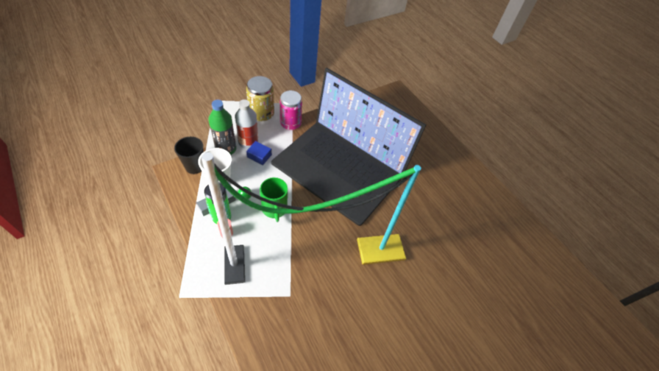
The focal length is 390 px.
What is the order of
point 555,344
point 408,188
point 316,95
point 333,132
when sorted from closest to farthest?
point 408,188
point 555,344
point 333,132
point 316,95

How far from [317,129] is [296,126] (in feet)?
0.22

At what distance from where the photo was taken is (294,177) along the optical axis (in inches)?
45.55

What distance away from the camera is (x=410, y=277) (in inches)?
40.11

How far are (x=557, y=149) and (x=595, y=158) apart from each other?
0.23 m

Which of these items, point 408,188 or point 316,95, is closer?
point 408,188

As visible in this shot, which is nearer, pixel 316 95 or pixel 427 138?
pixel 427 138

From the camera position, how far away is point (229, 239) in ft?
2.83

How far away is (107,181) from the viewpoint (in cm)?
200.2

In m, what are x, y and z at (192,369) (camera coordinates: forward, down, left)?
(1.537, 0.725, 0.542)

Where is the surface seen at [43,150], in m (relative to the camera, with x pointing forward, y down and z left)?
(2.077, -0.187, 1.526)

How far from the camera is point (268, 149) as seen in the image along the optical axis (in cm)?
118.6

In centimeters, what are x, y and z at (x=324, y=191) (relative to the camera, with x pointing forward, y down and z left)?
(113.9, 1.6, 1.4)

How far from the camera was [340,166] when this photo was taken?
3.925 ft

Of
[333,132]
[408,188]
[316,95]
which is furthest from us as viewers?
[316,95]

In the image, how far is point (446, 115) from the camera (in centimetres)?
252.9

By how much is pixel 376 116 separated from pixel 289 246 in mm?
445

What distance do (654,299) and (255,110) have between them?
6.873 ft

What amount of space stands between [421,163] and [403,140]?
0.572ft

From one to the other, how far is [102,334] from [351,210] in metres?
1.22

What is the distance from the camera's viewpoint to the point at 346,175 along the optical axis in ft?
3.87

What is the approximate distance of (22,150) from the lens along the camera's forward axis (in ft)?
6.77
